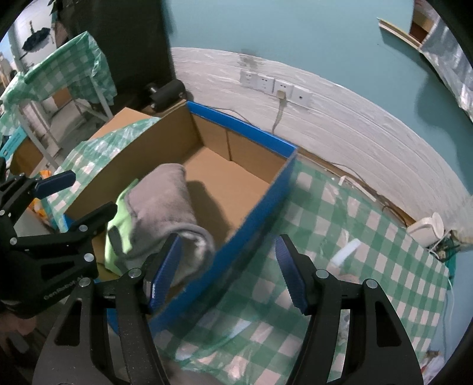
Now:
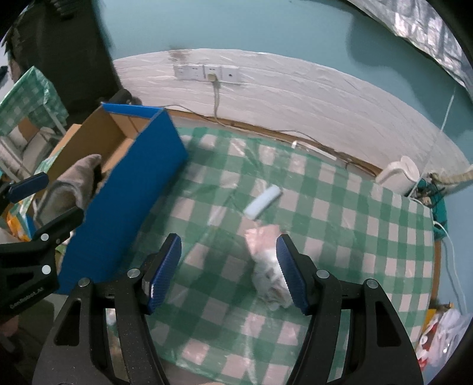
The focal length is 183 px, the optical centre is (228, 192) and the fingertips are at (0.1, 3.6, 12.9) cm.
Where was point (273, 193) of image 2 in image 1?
[355, 246]
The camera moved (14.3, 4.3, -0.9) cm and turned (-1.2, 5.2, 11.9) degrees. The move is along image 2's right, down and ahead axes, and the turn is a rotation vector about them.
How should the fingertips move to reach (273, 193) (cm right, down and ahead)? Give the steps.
In image 1: (355, 246)
Lens distortion: too large to triangulate
Estimated depth ≈ 28.8 cm
Right of the camera ≈ 7.2 cm
Down from the camera ≈ 0.3 cm
Offset = (right, down, depth) − fingertips = (7.2, 0.3, 28.8) − (0.1, 3.6, 12.9) = (7.1, -3.3, 15.9) cm
Is that point where the fingertips would close? no
